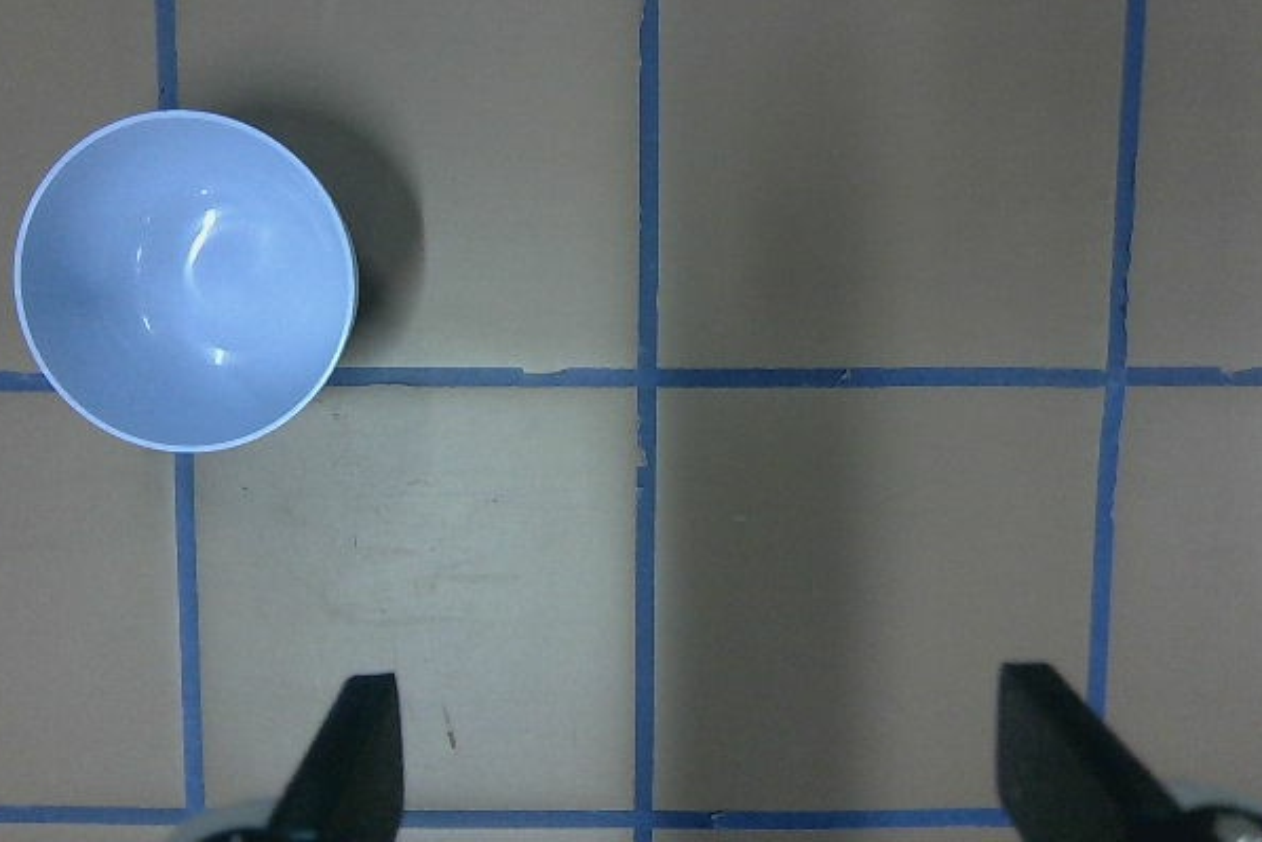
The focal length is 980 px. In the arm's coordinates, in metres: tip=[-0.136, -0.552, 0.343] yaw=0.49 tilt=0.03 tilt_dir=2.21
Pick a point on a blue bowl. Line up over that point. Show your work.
Blue bowl: at (188, 283)
Where the gripper would land: (643, 400)
Error right in the image ≈ -0.225 m
Error up in the image ≈ 0.062 m
Image right, in the arm's axes = (cos(yaw), sin(yaw)) = (cos(0.49), sin(0.49)) = (0.882, 0.471)
Image up, in the arm's axes = (-sin(yaw), cos(yaw)) = (-0.471, 0.882)
Move = error right × image right + error up × image up = -0.225 × (0.882, 0.471) + 0.062 × (-0.471, 0.882) = (-0.228, -0.051) m
Target = tip + move = (-0.136, -0.552) + (-0.228, -0.051) = (-0.364, -0.603) m
Length of the move = √((-0.228)² + (-0.051)²) = 0.234 m
Already lined up (within 0.02 m)? 0.234 ≥ 0.02, so no
